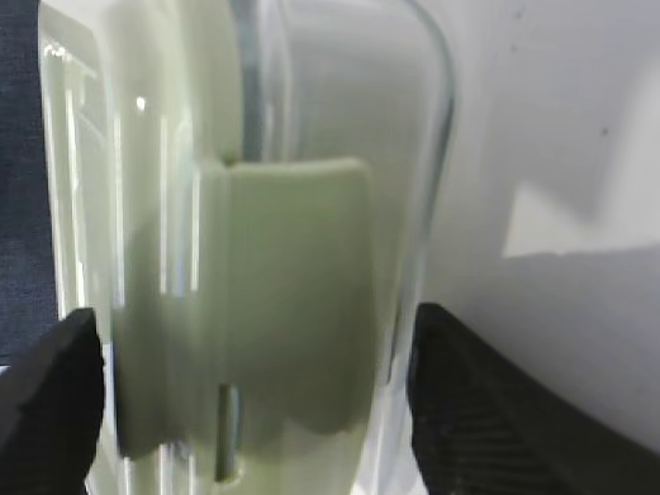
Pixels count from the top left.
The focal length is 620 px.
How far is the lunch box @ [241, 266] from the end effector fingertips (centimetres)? 4.3 cm
